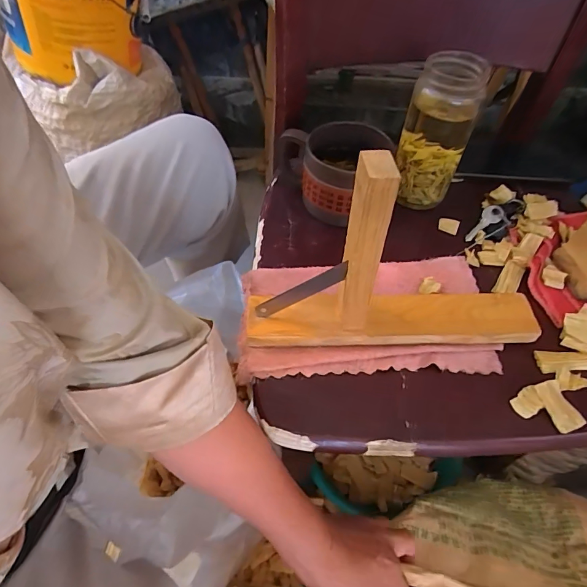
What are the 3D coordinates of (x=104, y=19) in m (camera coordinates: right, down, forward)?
(-0.326, -0.473, 0.700)

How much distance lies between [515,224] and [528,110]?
20.9 centimetres

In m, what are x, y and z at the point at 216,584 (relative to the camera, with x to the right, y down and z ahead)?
(-0.110, 0.416, 0.582)

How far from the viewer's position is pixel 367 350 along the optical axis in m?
0.36

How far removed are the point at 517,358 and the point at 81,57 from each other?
83.2 centimetres

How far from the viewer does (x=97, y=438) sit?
0.28 metres

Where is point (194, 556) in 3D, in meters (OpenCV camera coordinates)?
(-0.138, 0.367, 0.567)

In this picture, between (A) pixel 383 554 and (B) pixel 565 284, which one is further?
(B) pixel 565 284

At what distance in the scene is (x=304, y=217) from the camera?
1.588ft

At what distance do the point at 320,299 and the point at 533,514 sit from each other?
0.42 metres

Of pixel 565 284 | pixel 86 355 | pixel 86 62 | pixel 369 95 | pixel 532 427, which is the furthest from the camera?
pixel 369 95

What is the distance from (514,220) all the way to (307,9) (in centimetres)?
42.0

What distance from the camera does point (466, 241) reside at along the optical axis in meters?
0.46

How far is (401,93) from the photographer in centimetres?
97.3

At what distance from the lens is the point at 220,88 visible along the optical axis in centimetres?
111.5

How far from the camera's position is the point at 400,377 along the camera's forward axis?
14.01 inches

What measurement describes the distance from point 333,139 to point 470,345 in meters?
0.28

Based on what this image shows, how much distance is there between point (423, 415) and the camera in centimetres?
33.8

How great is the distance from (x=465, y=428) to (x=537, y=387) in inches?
2.92

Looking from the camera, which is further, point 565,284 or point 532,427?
point 565,284

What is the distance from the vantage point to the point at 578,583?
44.4cm

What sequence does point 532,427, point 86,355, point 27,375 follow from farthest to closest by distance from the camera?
point 532,427 → point 86,355 → point 27,375

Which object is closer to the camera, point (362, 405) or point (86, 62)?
point (362, 405)
